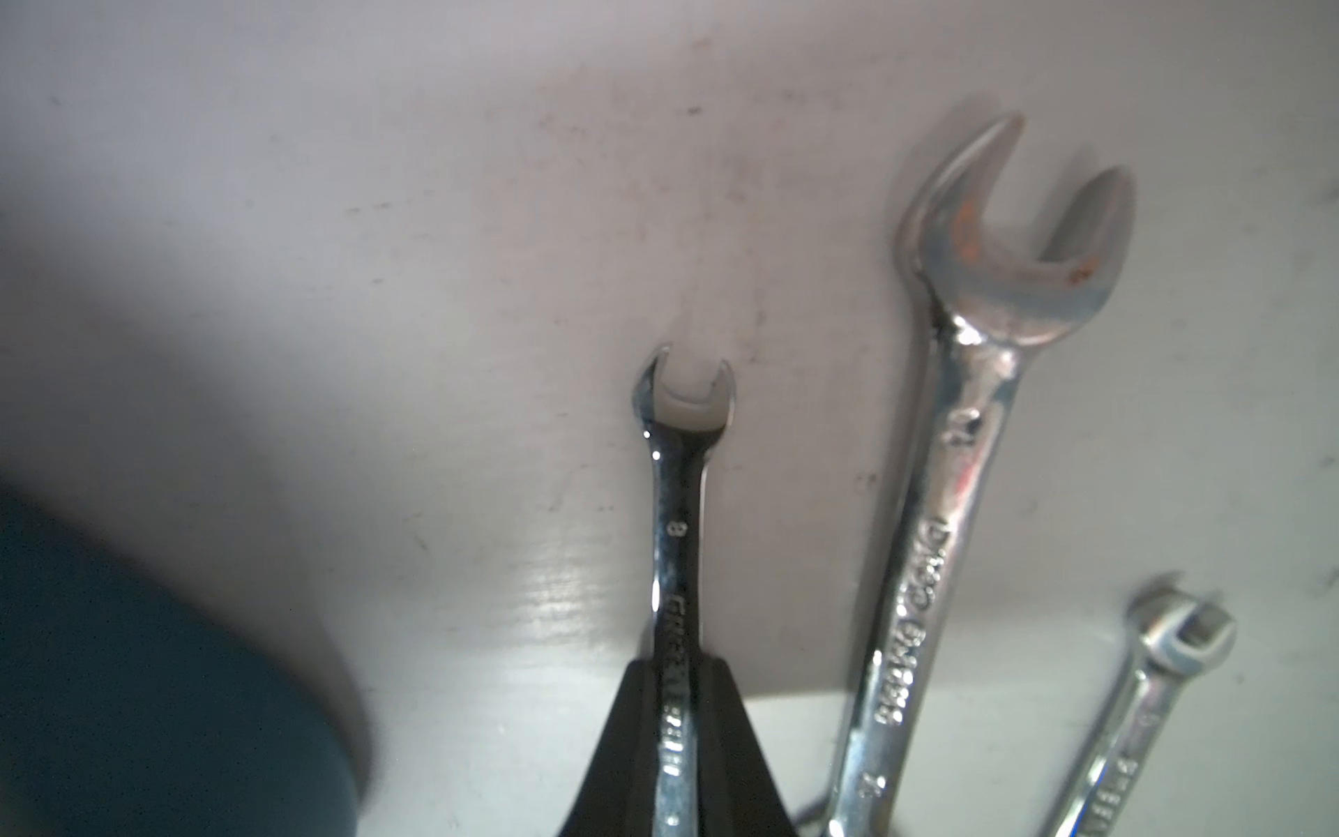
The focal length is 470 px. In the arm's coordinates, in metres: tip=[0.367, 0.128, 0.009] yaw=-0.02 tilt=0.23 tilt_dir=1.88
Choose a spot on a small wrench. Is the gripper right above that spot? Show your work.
Small wrench: at (1183, 632)
Going straight down, the gripper lands at: (675, 681)
Error right in the image ≈ 0.093 m
Error up in the image ≈ 0.016 m
Image right, in the arm's axes = (cos(yaw), sin(yaw)) = (cos(-0.02), sin(-0.02)) = (1.000, -0.020)
Image up, in the arm's axes = (-sin(yaw), cos(yaw)) = (0.020, 1.000)
Move = error right · image right + error up · image up = 0.093 · (1.000, -0.020) + 0.016 · (0.020, 1.000) = (0.093, 0.014) m
Goal = tip + move = (0.367, 0.128) + (0.093, 0.014) = (0.460, 0.142) m
Distance to move = √(0.093² + 0.014²) = 0.094 m
Lined up (within 0.02 m)? 0.094 ≥ 0.02, so no
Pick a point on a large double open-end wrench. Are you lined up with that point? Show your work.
Large double open-end wrench: at (1006, 303)
Going straight down, the gripper lands at: (675, 681)
Error right in the image ≈ 0.051 m
Error up in the image ≈ 0.070 m
Image right, in the arm's axes = (cos(yaw), sin(yaw)) = (cos(-0.02), sin(-0.02)) = (1.000, -0.020)
Image up, in the arm's axes = (-sin(yaw), cos(yaw)) = (0.020, 1.000)
Move = error right · image right + error up · image up = 0.051 · (1.000, -0.020) + 0.070 · (0.020, 1.000) = (0.052, 0.069) m
Goal = tip + move = (0.367, 0.128) + (0.052, 0.069) = (0.419, 0.197) m
Distance to move = √(0.052² + 0.069²) = 0.086 m
Lined up (within 0.02 m)? 0.086 ≥ 0.02, so no
